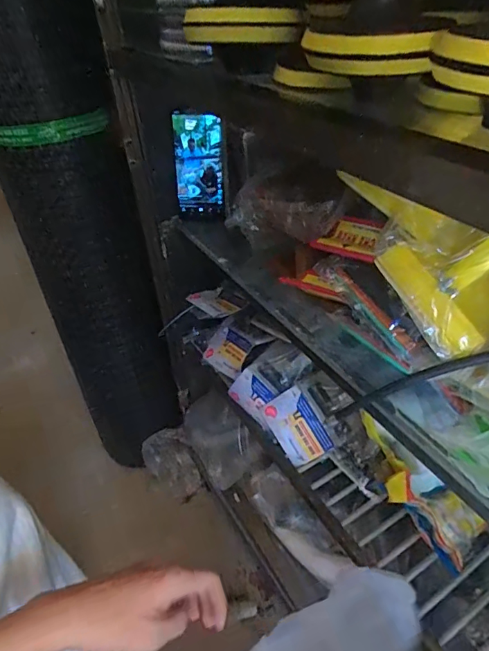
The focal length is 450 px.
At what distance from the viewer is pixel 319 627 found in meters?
0.395

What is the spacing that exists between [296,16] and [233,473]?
73.6cm

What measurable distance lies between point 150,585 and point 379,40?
44.3 cm

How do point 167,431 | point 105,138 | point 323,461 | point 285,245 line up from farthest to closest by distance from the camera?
point 167,431
point 105,138
point 323,461
point 285,245

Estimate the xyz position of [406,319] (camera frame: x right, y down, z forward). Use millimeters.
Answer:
(140, -5, 387)

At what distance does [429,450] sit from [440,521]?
0.225 m

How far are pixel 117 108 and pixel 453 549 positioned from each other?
71.8 cm

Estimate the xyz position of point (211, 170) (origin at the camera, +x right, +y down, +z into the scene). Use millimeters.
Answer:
(-49, -233, 668)

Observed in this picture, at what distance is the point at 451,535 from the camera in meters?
0.524

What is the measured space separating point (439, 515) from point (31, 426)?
1247 mm

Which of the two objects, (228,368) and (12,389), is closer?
(228,368)

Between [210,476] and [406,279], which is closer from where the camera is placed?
[406,279]

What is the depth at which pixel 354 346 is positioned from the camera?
45.2 cm

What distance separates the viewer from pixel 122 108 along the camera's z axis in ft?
2.118

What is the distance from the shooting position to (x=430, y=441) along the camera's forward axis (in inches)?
14.37

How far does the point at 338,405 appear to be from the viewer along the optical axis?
635 mm

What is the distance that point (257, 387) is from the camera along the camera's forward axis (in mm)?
681

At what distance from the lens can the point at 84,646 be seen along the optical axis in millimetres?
373

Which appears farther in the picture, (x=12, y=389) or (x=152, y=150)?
(x=12, y=389)

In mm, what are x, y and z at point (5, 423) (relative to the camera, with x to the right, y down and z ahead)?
(-734, 301, 1431)

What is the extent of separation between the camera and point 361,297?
0.418 meters

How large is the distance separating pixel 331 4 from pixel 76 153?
513mm

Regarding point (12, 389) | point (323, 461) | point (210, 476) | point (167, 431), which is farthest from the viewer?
point (12, 389)
